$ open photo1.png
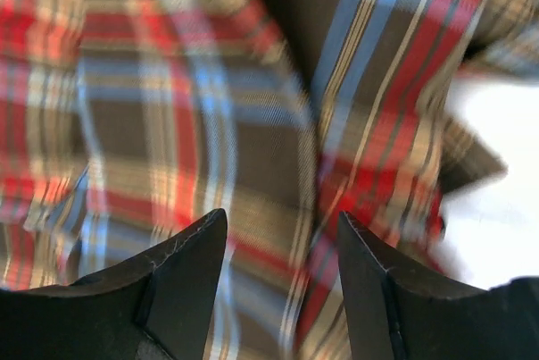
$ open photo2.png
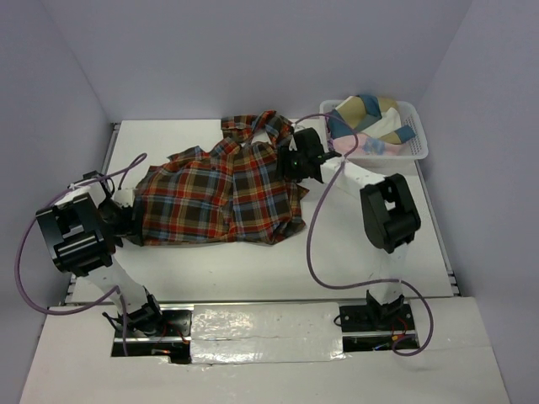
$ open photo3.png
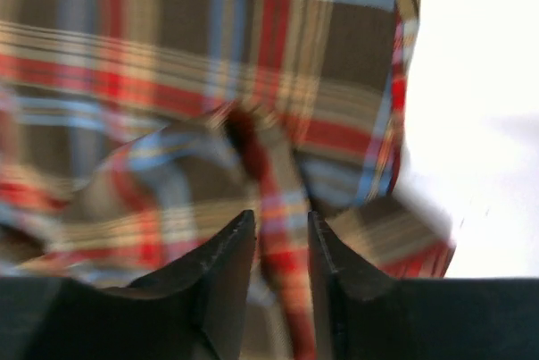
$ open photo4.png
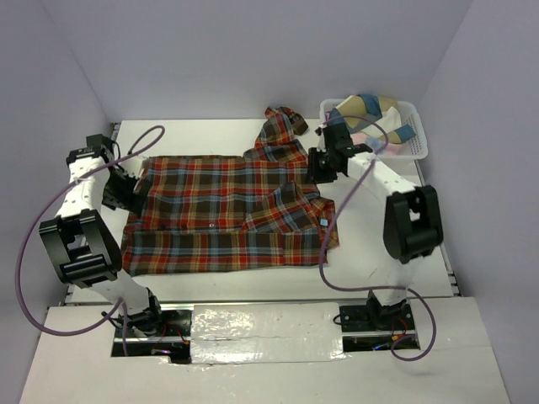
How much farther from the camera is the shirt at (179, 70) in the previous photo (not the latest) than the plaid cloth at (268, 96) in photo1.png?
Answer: 66 mm
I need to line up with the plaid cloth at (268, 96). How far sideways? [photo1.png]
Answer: left 6 mm
